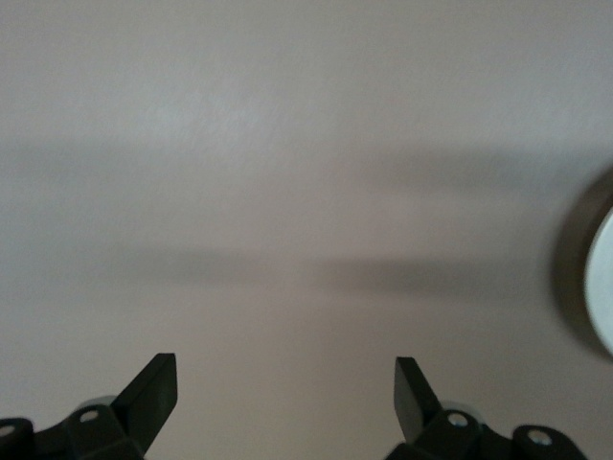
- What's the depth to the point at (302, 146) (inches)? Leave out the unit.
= 11.8
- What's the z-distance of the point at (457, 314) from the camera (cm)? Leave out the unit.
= 32.1
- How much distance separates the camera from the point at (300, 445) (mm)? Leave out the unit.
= 368
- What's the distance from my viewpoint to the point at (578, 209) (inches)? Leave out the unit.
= 11.5
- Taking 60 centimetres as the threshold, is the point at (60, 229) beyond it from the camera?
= No.
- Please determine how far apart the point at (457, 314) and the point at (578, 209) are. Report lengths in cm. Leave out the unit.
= 12.6
